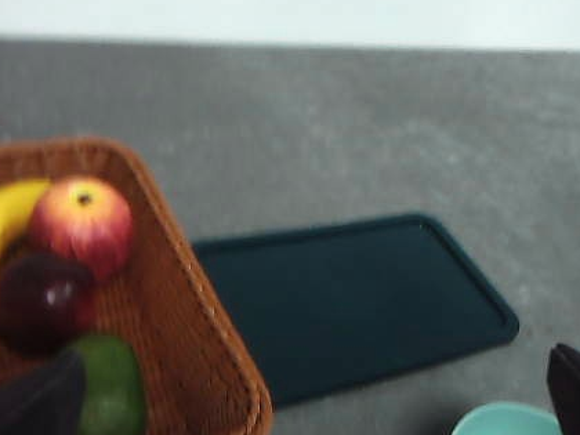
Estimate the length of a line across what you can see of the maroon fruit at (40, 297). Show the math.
Real size ≈ 6.2 cm
Opposite edges: (40, 252), (40, 352)
Size in pixels = 352 - 252 = 100 px
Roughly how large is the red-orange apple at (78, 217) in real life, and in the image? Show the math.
Real size ≈ 6.5 cm
Opposite edges: (41, 198), (130, 245)
Size in pixels = sqrt((130 - 41)^2 + (245 - 198)^2) = 101 px
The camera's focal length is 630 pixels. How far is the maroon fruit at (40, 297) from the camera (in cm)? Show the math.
Depth = focal length * real size / size in pixels = 630 * 6.2 / 100 = 39.1 cm
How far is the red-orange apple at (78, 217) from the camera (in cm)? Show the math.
Depth = focal length * real size / size in pixels = 630 * 6.5 / 101 = 40.5 cm
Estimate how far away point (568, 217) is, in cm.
72.4
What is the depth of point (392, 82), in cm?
87.6
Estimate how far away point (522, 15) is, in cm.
103.3
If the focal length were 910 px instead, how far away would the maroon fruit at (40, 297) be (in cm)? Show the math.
Depth = focal length * real size / size in pixels = 910 * 6.2 / 100 = 56.4 cm
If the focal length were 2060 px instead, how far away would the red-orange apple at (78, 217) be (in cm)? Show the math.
Depth = focal length * real size / size in pixels = 2060 * 6.5 / 101 = 132.6 cm
